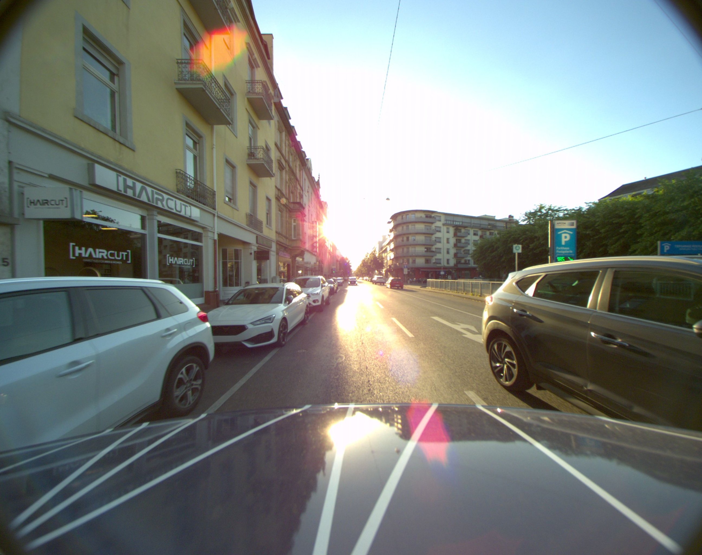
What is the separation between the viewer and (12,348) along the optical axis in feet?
5.50

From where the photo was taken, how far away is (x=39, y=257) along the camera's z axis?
5029 mm

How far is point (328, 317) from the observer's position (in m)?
10.7

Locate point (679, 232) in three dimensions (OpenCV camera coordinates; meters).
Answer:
(18.62, -2.71, 14.04)

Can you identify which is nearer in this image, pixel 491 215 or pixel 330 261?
pixel 330 261

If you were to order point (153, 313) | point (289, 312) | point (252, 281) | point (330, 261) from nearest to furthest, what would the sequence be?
point (153, 313)
point (289, 312)
point (252, 281)
point (330, 261)

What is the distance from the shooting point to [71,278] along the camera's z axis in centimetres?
1009

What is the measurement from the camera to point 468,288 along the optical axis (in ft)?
63.1

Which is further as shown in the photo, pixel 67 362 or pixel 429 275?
pixel 429 275

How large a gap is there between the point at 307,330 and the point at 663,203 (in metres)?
22.4

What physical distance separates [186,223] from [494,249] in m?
34.4

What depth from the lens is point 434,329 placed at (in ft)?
24.9

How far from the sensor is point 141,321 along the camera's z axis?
8.31 ft

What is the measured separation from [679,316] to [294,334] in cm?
719

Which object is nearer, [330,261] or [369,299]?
[369,299]

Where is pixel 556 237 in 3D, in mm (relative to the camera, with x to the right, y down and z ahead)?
(9347, -1940, 11293)

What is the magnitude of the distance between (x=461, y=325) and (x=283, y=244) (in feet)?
56.7

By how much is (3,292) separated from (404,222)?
63.0 meters

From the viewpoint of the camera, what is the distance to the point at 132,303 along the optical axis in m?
2.52

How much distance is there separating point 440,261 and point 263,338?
6532 centimetres

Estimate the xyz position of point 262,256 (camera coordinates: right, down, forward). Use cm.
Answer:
(-580, -151, 1587)

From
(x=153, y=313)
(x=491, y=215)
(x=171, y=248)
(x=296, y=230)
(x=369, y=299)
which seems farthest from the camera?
(x=491, y=215)

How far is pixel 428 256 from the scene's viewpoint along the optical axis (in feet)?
207
